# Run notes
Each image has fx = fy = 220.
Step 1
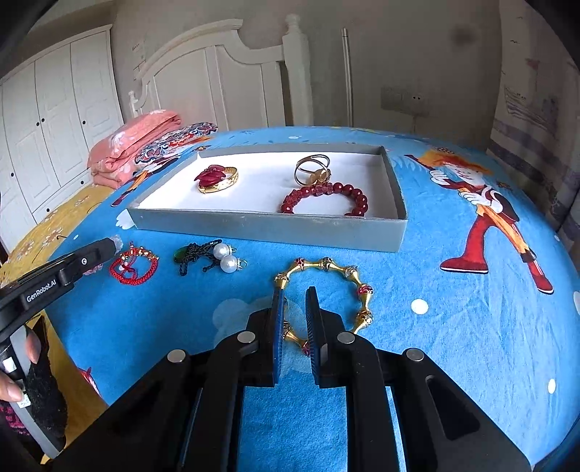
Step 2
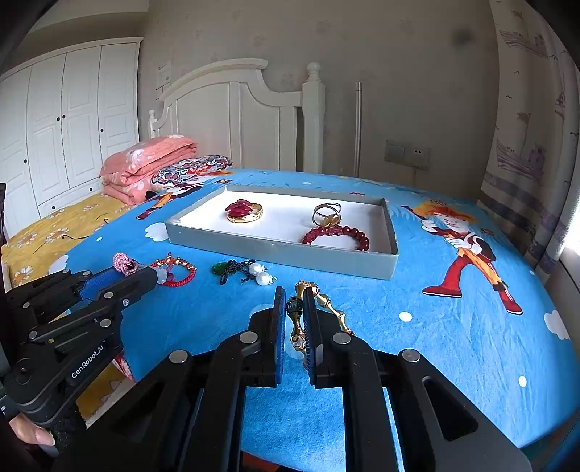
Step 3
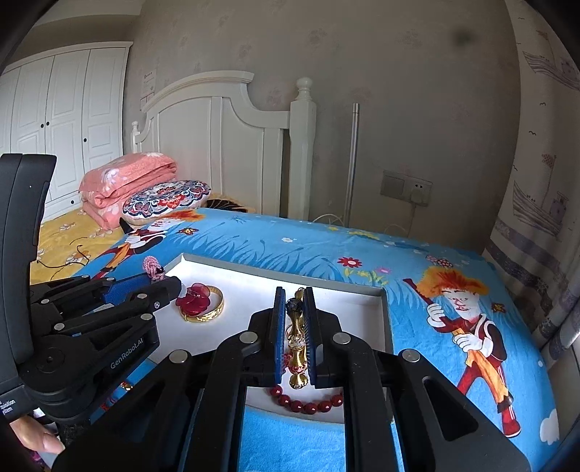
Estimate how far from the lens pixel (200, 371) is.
Approx. 6.0 cm.

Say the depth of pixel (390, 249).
Approx. 41.6 cm.

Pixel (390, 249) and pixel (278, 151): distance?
Approx. 59.5 cm.

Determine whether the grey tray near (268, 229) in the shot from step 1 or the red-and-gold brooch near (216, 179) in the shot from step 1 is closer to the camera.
The grey tray.

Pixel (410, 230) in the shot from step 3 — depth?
Approx. 72.3 cm.

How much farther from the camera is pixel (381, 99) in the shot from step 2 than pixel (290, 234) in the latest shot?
23.9 cm.

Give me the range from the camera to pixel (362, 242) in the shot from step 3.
Approx. 43.5 cm.

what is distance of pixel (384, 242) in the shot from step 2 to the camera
Approx. 27.2 cm.

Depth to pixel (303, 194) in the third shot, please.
Approx. 82.3 cm.

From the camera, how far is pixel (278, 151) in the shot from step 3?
Approx. 82.1 cm.

